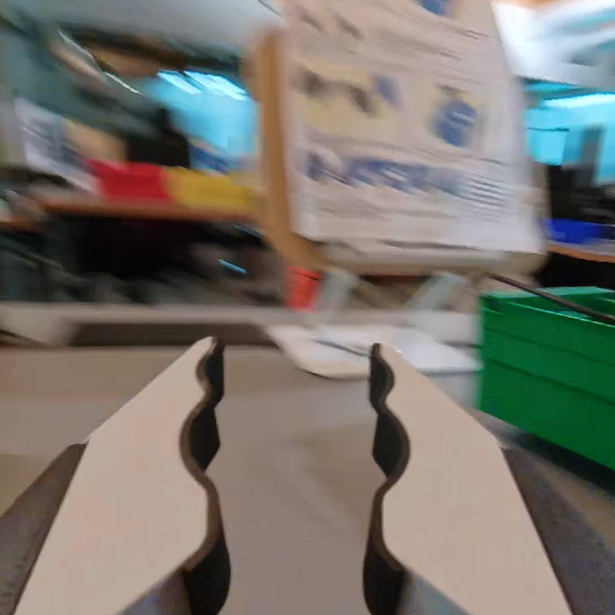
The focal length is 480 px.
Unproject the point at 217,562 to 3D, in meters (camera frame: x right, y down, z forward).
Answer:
(-0.014, 0.039, 0.067)

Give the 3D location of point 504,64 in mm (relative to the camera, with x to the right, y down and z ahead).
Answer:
(225, -269, 609)

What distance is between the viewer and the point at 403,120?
1.757 ft

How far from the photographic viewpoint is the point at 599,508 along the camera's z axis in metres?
0.331

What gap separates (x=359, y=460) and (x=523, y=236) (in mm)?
345

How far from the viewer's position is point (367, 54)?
1.770 feet

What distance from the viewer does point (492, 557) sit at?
0.216 ft

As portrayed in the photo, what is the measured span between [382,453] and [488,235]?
0.485m

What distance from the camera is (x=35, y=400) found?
42.0 centimetres

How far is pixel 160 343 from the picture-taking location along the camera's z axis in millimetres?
591

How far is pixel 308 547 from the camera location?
269 mm

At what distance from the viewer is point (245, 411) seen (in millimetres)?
437

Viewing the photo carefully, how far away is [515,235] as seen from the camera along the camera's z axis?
1.839 feet

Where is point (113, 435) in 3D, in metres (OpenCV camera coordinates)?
(-0.038, 0.026, 0.092)
